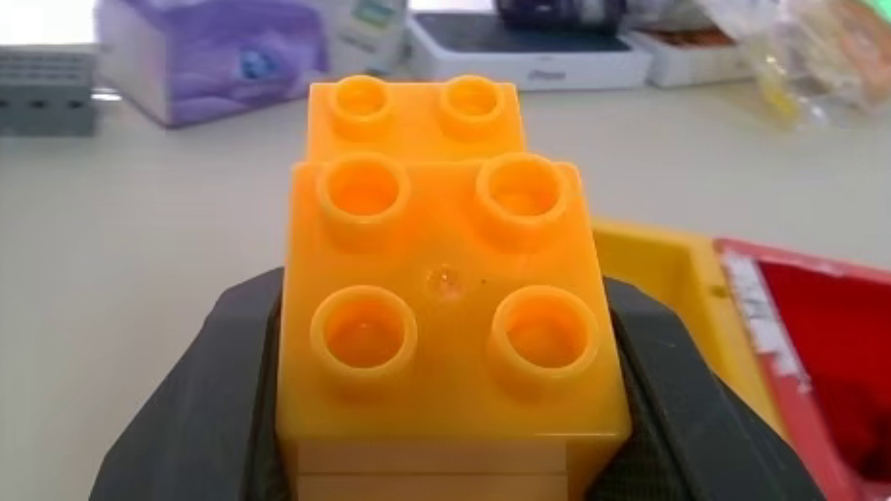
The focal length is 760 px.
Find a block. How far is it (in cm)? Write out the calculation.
Pixel: (458, 118)
Edges: (308, 118), (520, 118)
Span in pixels = 520 - 308 = 212 px
Physical span ~ 2.8 cm
Distance from the camera = focal length * physical span / span in pixels = 760 * 2.8 / 212 = 10.0 cm
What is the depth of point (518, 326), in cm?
7.3
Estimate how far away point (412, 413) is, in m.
0.070
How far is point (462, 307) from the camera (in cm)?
7.5
